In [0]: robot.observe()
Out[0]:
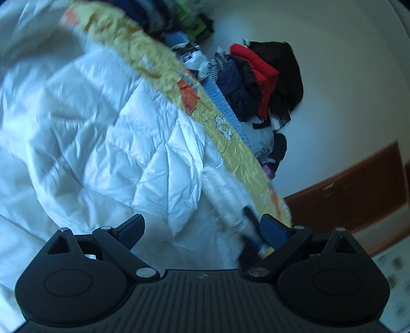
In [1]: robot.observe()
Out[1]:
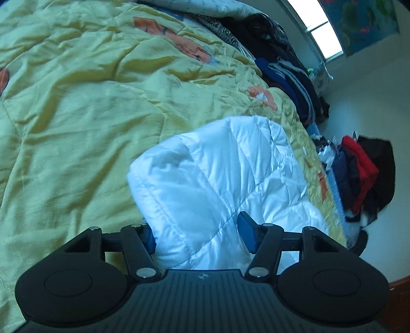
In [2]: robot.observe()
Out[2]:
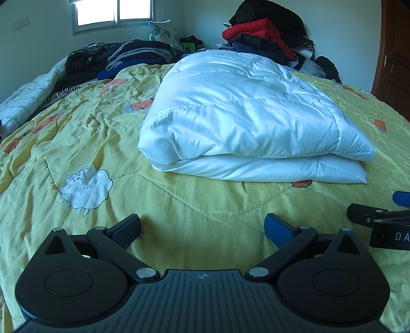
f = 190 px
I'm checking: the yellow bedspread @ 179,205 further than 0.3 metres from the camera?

No

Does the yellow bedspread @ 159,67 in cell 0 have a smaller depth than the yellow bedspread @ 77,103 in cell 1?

No

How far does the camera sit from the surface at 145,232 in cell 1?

0.11 metres

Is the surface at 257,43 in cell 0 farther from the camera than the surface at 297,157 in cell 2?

Yes

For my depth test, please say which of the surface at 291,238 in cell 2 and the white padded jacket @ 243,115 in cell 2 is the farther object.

The white padded jacket @ 243,115 in cell 2

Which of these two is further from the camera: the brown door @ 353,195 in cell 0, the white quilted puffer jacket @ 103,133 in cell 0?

The brown door

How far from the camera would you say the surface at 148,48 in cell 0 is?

0.41 metres

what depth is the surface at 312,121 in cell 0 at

1.82 metres

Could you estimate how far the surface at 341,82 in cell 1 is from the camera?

1.99 metres

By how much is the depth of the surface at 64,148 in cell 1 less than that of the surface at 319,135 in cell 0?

1.71 metres

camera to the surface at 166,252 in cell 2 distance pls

0.13 metres

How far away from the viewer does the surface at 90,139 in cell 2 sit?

0.24 metres

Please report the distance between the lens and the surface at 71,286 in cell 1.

0.04 metres

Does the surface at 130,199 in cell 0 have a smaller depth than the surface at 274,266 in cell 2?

No

